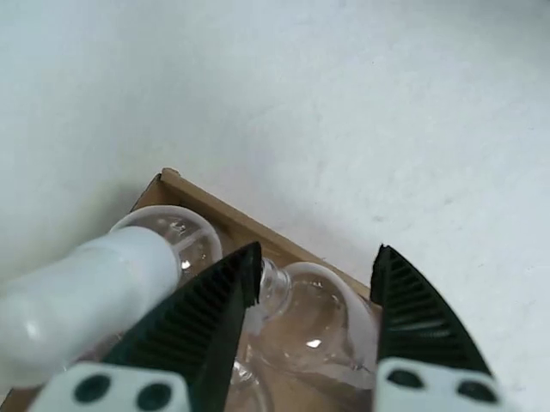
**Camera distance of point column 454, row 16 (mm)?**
Estimated at 274 mm.

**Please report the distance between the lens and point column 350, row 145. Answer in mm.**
About 252 mm.

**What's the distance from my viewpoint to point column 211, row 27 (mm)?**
The depth is 260 mm.

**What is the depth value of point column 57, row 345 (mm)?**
The camera is 87 mm from point column 57, row 345.

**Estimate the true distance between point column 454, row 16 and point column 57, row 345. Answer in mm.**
My estimate is 303 mm.

